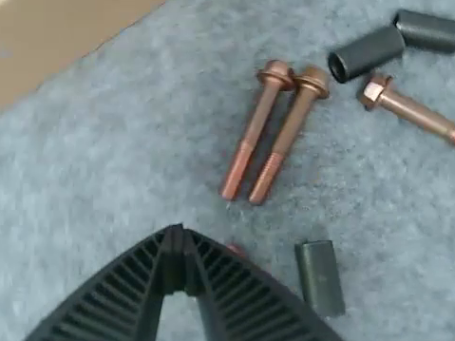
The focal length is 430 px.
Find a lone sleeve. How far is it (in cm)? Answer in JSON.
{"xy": [319, 275], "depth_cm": 19.8}
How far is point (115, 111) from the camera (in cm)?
23.6
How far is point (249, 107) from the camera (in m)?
0.232
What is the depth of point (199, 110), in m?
0.233
